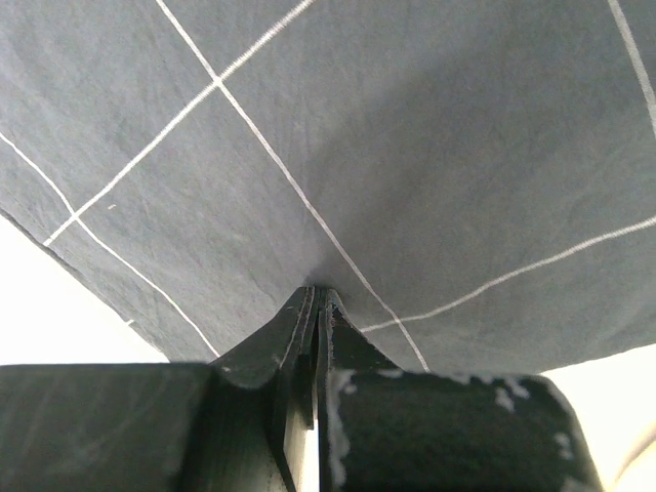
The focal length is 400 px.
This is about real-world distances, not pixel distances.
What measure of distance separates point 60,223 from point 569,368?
0.666 feet

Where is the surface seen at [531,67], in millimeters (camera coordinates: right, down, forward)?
(48, -43, 95)

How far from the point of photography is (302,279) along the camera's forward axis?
150 mm

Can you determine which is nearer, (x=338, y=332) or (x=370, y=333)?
(x=338, y=332)

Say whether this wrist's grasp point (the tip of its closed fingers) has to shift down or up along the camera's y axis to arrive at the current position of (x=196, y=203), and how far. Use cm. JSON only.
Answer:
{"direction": "up", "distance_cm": 3.3}

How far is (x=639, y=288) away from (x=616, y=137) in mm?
47

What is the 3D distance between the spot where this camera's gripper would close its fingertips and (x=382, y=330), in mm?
28

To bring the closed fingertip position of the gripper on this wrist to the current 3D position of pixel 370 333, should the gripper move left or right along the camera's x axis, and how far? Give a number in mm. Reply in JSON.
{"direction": "right", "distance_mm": 20}

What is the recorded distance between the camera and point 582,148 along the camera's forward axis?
102mm

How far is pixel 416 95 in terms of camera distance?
0.104m

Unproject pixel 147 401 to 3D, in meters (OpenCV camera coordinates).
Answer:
(-0.015, 0.012, 0.033)

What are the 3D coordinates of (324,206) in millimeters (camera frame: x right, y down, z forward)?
(-1, -14, 131)

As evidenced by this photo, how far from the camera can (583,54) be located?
0.296 feet

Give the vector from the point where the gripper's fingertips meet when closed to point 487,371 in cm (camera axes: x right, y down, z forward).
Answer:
(6.4, 2.9, 0.0)

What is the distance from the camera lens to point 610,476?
16.3cm

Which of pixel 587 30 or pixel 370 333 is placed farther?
pixel 370 333

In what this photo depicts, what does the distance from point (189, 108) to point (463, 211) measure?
0.089 m

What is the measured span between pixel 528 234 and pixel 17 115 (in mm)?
174

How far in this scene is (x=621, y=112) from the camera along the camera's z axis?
0.095 meters

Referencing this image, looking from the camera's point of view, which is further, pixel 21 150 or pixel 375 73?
pixel 21 150

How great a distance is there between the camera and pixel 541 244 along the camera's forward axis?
11.6 centimetres

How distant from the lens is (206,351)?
18.8 centimetres

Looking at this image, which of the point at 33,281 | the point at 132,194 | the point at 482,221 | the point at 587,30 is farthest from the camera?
the point at 33,281

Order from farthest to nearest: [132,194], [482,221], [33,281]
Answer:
[33,281] → [132,194] → [482,221]

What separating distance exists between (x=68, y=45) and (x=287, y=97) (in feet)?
0.231

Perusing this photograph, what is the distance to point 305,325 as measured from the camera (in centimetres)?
10.3

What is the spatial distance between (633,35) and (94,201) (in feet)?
0.566
